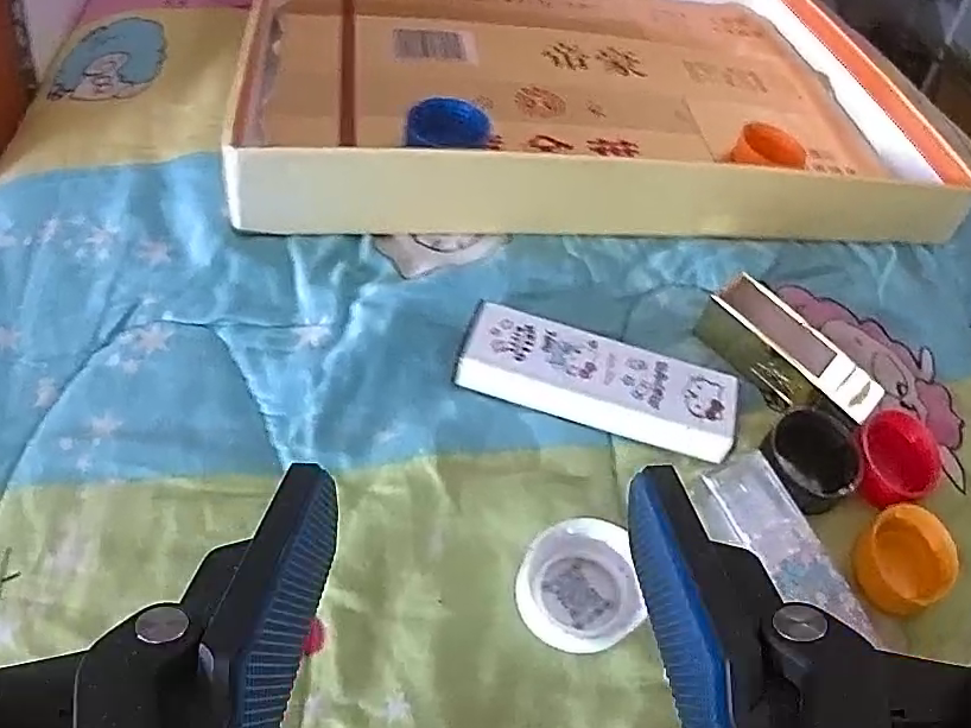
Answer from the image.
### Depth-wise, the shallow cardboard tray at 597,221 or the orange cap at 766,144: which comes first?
shallow cardboard tray

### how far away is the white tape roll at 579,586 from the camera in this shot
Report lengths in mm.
160

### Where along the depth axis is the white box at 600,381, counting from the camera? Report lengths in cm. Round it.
19

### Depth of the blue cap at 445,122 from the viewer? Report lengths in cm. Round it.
26

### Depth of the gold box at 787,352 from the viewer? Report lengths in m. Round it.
0.20

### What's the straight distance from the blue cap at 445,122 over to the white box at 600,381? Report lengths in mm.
118

